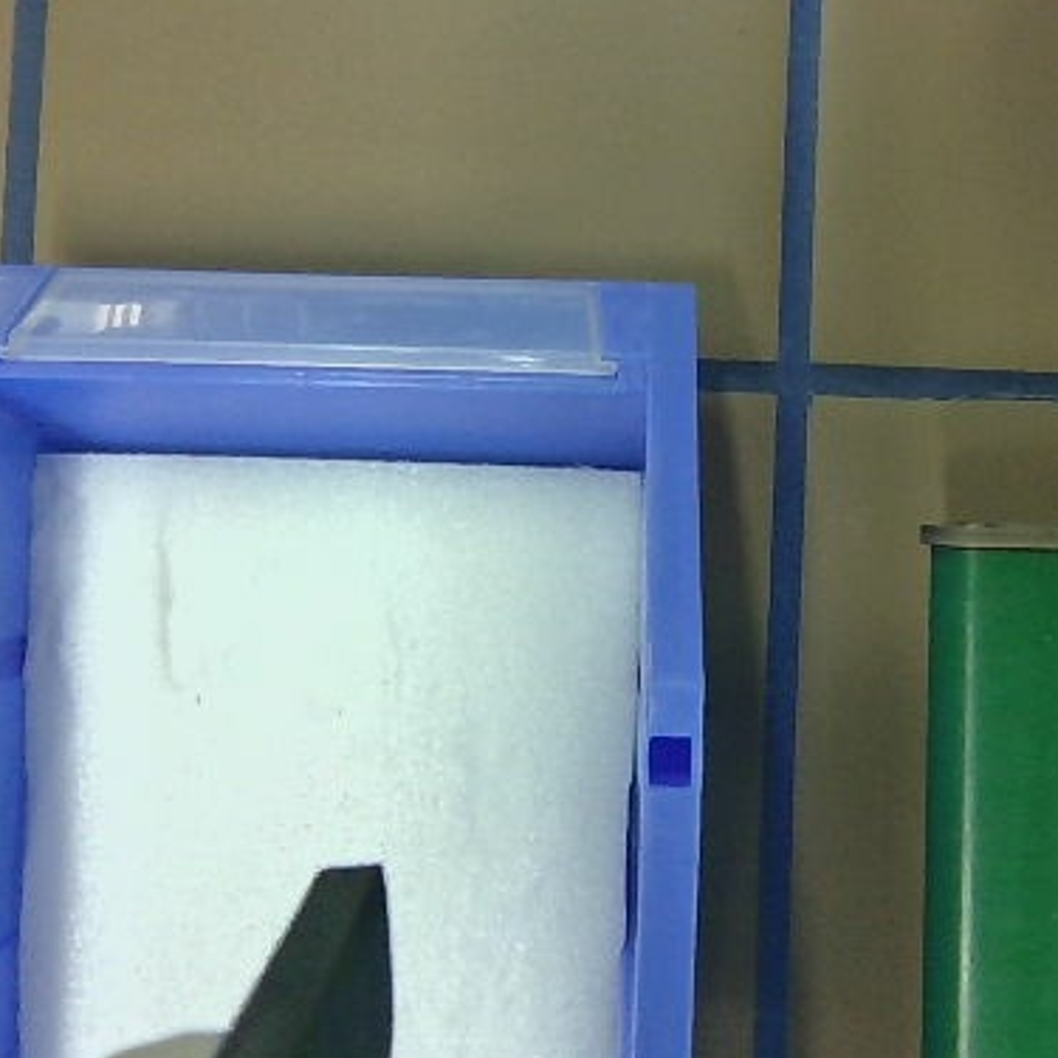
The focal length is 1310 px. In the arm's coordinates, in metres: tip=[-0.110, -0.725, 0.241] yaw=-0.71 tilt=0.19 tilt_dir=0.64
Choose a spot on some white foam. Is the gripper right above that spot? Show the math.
White foam: at (308, 664)
Spot straight below the gripper: (693, 665)
Offset right in the picture ~ -0.110 m
Offset up in the picture ~ 0.005 m
Picture right, in the arm's axes = (cos(yaw), sin(yaw)) = (cos(-0.71), sin(-0.71)) = (0.758, -0.652)
Picture up, in the arm's axes = (-sin(yaw), cos(yaw)) = (0.652, 0.758)
Move = offset right * picture right + offset up * picture up = -0.110 * (0.758, -0.652) + 0.005 * (0.652, 0.758) = (-0.080, 0.076) m
Goal = tip + move = (-0.110, -0.725) + (-0.080, 0.076) = (-0.190, -0.649) m
Length of the move = sqrt((-0.080)**2 + 0.076**2) = 0.110 m
Lined up (within 0.02 m)? 0.110 >= 0.02, so no
